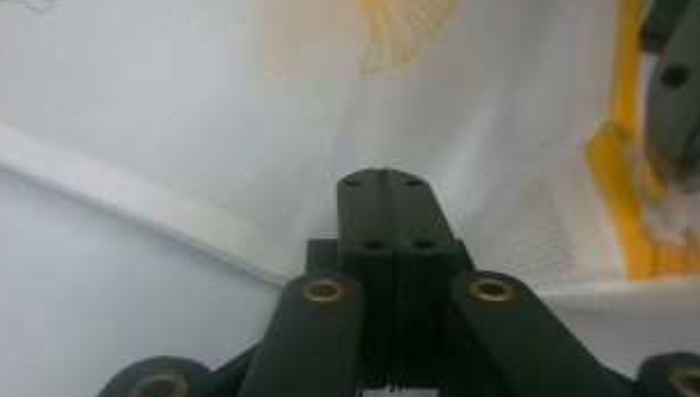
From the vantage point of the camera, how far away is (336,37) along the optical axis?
0.134 metres

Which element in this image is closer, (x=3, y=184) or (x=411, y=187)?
(x=411, y=187)

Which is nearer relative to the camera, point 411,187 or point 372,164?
point 411,187

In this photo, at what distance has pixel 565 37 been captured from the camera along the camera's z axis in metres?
0.136

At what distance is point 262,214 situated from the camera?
0.115 m

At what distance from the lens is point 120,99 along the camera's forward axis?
128mm

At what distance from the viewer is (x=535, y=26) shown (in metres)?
0.137

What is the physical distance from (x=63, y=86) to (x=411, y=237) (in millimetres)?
108

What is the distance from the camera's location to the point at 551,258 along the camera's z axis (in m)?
0.097

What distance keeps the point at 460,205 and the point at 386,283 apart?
0.050m

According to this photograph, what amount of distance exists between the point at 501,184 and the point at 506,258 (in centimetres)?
2.4

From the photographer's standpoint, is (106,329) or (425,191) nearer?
(425,191)

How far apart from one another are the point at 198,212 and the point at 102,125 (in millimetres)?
36

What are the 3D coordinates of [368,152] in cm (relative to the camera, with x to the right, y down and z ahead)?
(0.4, -1.1, 12.2)

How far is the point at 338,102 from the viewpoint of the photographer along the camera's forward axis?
0.419 feet

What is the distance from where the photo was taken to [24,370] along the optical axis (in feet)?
0.327

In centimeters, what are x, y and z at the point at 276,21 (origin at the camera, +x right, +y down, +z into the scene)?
(-2.0, -4.7, 13.6)

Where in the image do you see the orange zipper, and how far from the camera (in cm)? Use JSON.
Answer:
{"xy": [639, 228], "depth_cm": 10.7}
